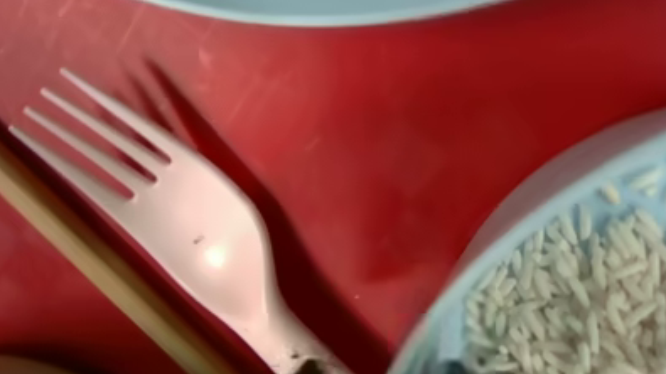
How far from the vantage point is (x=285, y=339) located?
113 mm

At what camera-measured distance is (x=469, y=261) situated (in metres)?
0.096

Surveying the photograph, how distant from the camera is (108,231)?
0.400ft

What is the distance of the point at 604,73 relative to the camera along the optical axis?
0.091 meters

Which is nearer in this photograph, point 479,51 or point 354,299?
point 479,51

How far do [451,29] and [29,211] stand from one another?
0.307 feet

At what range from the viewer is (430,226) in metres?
0.107

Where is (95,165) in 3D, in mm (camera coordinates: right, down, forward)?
(-49, -4, 117)

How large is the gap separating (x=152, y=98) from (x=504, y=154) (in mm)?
69

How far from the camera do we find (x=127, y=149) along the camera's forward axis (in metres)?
0.110

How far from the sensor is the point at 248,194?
113 mm

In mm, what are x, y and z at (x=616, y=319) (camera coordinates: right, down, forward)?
(48, 22, 88)

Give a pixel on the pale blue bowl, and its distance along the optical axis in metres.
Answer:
[557,203], 0.086 metres

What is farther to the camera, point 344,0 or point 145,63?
point 145,63

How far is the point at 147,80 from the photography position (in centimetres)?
11.1

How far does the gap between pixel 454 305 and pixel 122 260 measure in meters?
0.073

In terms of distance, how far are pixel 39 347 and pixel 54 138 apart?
2.18 inches
